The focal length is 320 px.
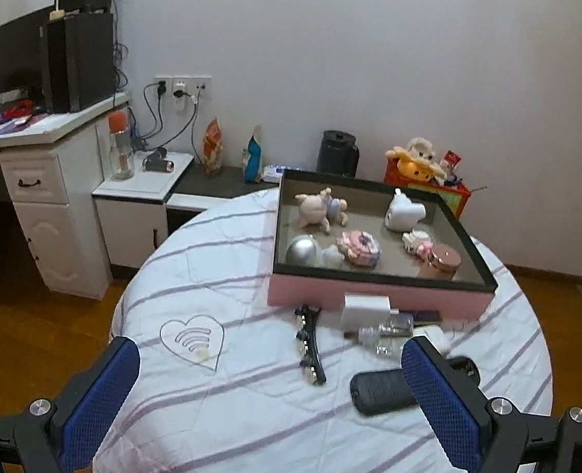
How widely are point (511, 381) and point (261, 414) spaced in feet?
0.944

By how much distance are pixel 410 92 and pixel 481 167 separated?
52.4 centimetres

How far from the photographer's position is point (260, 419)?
0.755 feet

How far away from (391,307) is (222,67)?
3.734 ft

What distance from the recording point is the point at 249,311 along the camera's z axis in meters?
0.327

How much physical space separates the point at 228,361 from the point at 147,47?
128.8 centimetres

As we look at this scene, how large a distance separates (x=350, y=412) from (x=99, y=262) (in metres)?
1.190

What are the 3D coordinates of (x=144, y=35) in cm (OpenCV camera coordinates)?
(-57.8, -83.1, 100.7)

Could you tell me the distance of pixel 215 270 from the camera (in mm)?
368

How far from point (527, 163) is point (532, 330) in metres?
1.371

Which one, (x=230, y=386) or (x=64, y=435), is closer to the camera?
(x=64, y=435)

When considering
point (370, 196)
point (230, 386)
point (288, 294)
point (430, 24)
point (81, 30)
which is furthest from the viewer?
point (430, 24)

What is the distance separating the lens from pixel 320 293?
0.329m

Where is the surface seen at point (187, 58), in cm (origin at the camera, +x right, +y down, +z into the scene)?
(-39.8, -71.9, 108.1)

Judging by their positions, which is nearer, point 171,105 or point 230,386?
point 230,386

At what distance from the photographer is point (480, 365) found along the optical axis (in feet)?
0.974

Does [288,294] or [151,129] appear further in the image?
[151,129]

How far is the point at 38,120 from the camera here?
2.581ft

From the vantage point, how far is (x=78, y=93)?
833 millimetres

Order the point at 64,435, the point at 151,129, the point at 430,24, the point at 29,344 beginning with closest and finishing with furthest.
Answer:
the point at 64,435 → the point at 29,344 → the point at 430,24 → the point at 151,129

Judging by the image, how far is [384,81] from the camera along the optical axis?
44.46 inches

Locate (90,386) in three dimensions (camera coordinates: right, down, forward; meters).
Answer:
(-0.055, 0.042, 0.068)

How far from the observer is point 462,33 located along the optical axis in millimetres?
971
